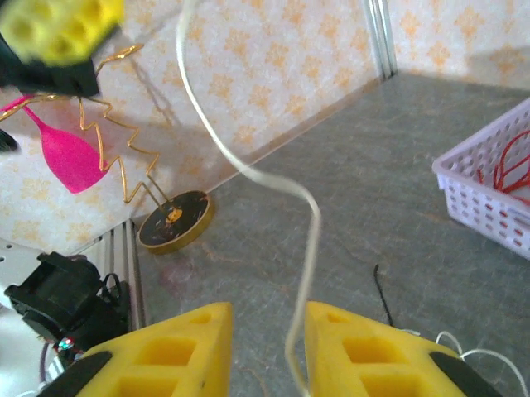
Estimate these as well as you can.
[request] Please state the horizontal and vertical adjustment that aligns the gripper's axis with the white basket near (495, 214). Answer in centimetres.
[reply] 22.5 centimetres right, 8.3 centimetres down
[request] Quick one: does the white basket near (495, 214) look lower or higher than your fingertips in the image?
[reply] Higher
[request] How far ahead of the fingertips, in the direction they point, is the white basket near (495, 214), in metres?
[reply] Approximately 0.209 metres
